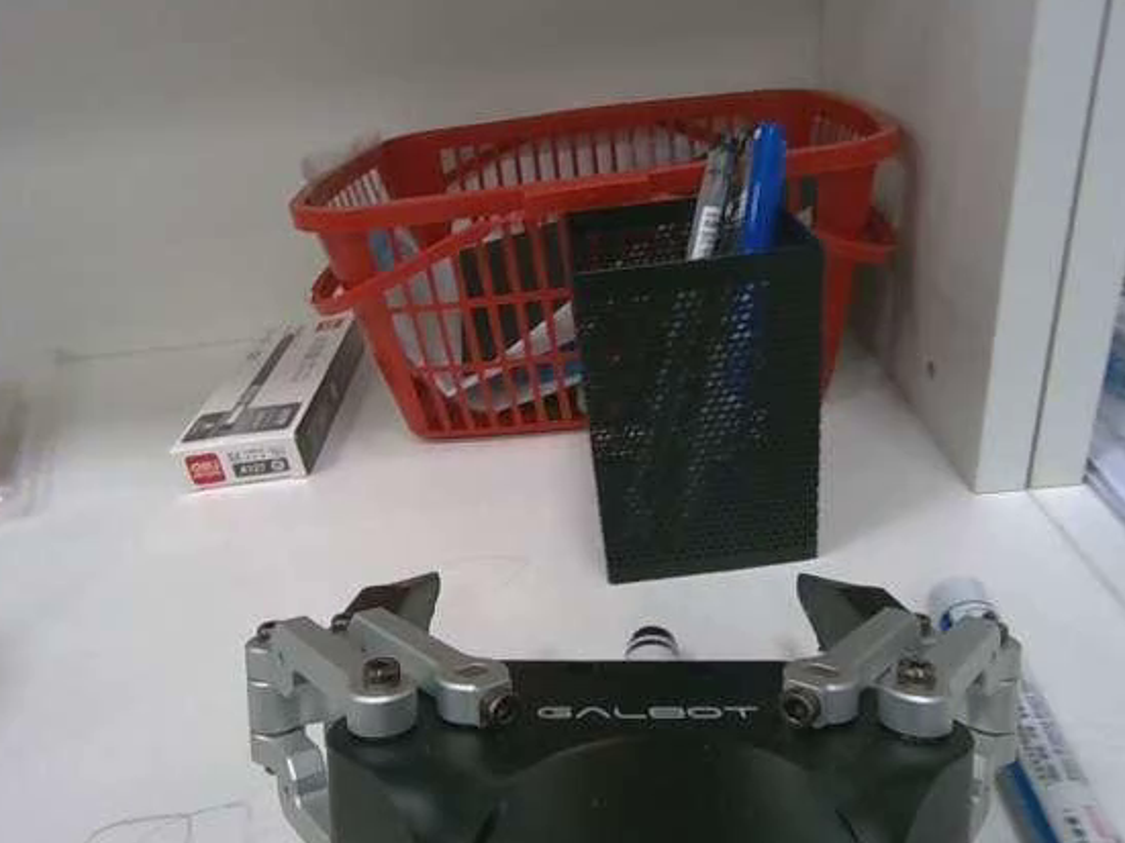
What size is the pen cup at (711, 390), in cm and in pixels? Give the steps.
Physical size ≈ 12.8 cm
Edge pixels: (688, 203), (733, 568)
Size in the image = √((733 - 688)² + (568 - 203)²) = 368 px
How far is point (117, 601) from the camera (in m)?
0.297
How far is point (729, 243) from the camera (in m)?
0.272
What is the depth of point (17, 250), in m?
0.499
